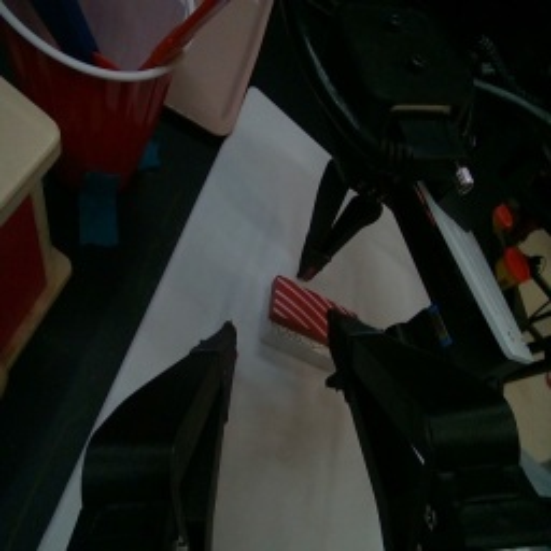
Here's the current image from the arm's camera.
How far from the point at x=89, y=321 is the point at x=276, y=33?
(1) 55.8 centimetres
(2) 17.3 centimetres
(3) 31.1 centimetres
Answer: 3
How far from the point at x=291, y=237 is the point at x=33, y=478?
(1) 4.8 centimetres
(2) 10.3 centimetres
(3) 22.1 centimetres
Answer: 3
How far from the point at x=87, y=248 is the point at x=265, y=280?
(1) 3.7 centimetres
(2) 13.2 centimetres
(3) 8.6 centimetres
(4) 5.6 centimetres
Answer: 2
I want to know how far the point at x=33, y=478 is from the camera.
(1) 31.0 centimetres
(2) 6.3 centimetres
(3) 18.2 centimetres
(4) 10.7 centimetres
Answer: 3
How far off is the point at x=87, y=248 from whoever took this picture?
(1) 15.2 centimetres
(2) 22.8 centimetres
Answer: 2
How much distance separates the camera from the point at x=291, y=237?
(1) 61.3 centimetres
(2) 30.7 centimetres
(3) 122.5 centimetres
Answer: 2
